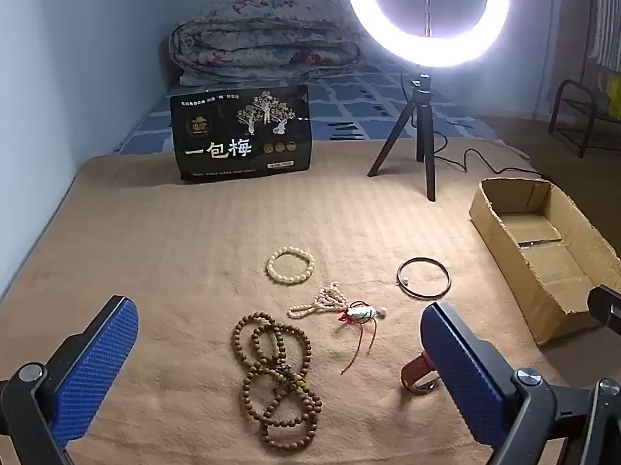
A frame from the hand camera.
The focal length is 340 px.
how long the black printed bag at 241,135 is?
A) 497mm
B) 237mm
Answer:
B
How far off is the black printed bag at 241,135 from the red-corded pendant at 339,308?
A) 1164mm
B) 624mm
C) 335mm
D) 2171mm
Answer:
C
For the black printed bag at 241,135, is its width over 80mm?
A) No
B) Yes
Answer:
B
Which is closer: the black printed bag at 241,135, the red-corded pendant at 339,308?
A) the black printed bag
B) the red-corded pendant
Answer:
B
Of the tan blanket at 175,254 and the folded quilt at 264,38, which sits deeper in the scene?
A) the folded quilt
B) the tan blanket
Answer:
A
